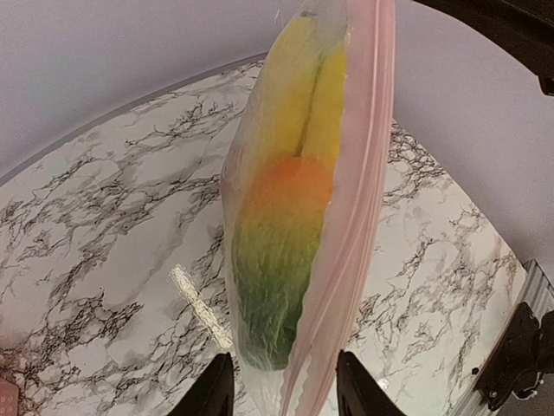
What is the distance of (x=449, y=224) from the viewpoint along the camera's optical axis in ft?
1.48

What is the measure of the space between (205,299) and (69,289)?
187 mm

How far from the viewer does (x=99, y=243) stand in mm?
340

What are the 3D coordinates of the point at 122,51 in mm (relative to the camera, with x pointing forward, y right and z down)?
(387, -267, -271)

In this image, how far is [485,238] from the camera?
45.2 cm

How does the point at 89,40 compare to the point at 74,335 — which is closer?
the point at 74,335

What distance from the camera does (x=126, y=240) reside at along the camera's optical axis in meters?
0.35

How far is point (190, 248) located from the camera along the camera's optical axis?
361mm

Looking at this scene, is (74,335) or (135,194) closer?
(74,335)

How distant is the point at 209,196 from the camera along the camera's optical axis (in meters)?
0.40

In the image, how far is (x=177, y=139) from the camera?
439mm

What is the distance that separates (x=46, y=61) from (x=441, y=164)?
0.72m

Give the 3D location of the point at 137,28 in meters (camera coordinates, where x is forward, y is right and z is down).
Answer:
(0.371, -0.237, -0.303)

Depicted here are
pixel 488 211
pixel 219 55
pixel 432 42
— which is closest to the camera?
pixel 432 42

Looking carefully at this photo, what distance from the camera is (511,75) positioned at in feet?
1.12

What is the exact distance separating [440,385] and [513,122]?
43.9 centimetres

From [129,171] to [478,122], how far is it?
1.971ft

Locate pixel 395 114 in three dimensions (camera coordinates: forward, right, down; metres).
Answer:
(0.569, 0.241, -0.211)

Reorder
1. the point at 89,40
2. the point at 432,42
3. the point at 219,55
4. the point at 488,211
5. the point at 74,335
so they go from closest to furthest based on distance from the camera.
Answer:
the point at 74,335 → the point at 89,40 → the point at 432,42 → the point at 488,211 → the point at 219,55

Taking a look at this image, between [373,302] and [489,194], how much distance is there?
348mm

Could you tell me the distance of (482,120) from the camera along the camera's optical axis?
42.8 cm

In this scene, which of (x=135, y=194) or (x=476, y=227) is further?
(x=476, y=227)

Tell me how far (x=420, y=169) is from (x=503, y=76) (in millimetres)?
234
